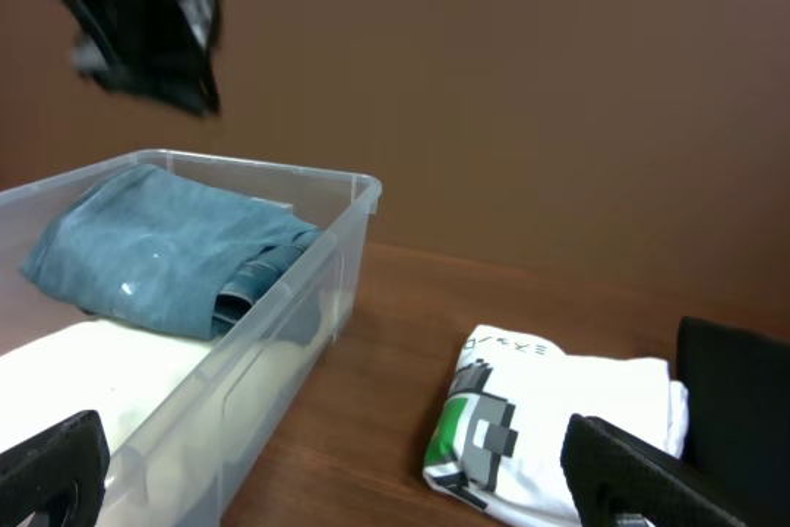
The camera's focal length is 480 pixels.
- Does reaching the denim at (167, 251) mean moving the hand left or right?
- Left.
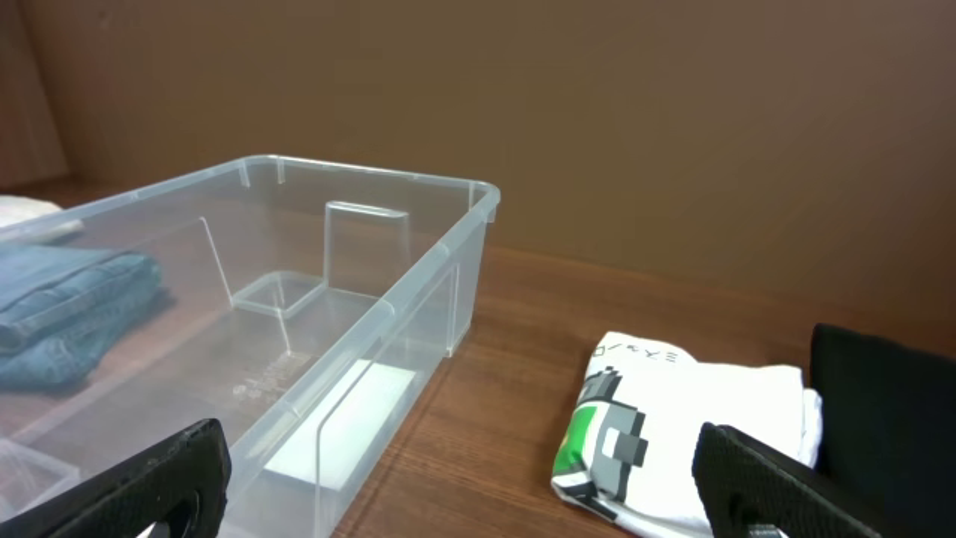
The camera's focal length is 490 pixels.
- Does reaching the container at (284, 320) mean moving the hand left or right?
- Left.
